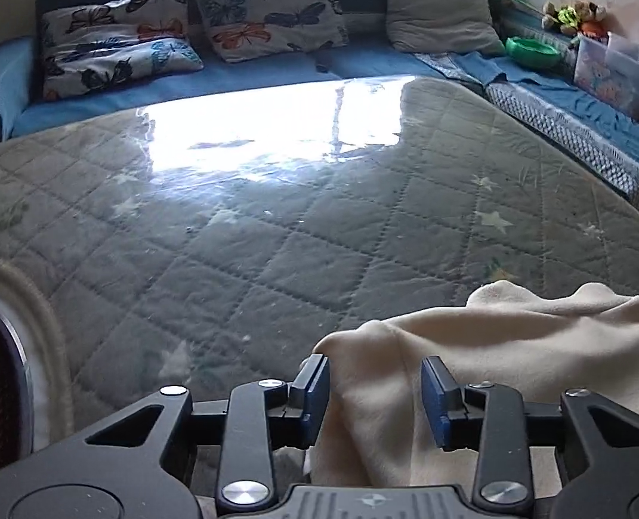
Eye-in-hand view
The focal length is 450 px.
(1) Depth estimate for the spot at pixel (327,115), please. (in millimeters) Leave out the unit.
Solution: 423
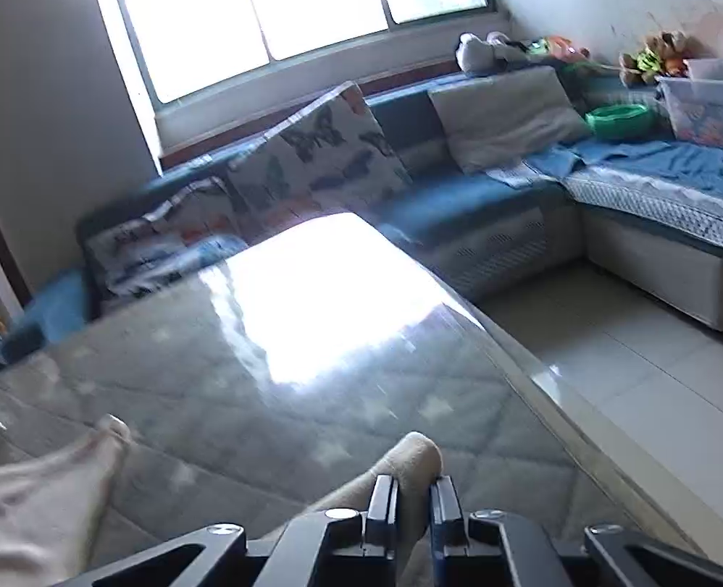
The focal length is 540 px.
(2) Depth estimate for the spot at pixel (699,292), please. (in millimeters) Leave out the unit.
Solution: 1205
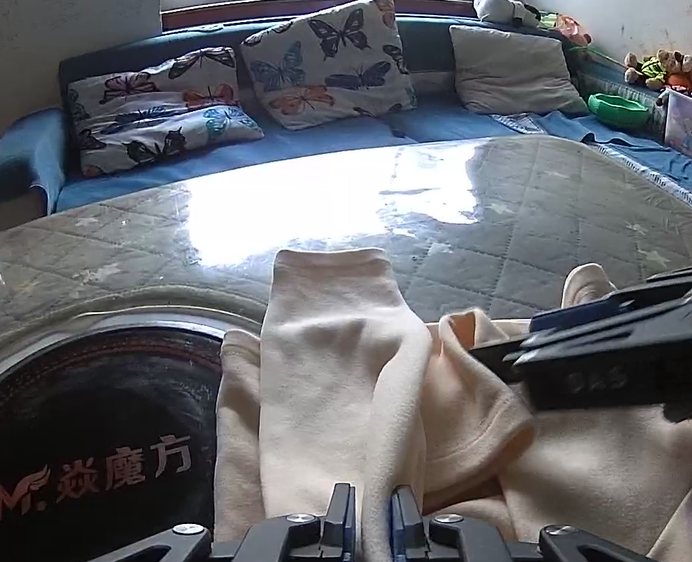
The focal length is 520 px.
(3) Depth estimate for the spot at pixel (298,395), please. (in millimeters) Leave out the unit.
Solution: 237
